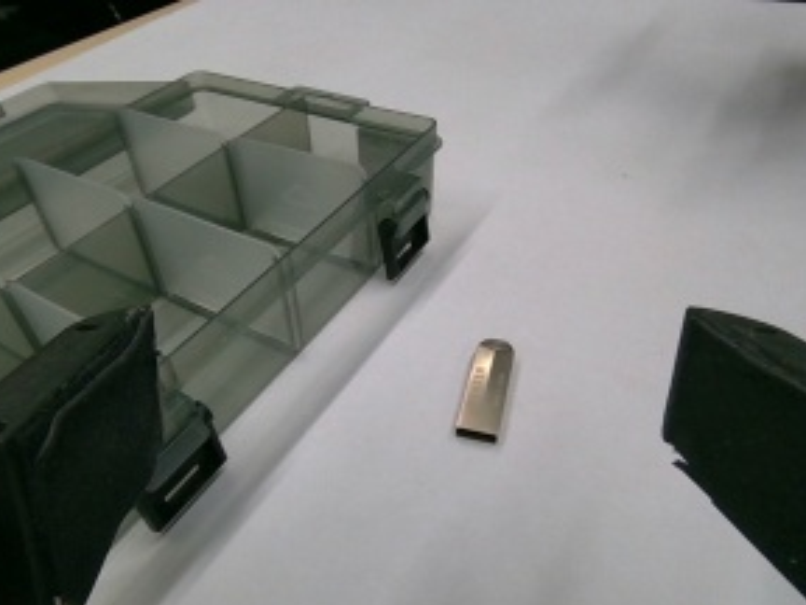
Not the length, the width: how wide is the stick? Give it in cm. Number only. -> 1.3
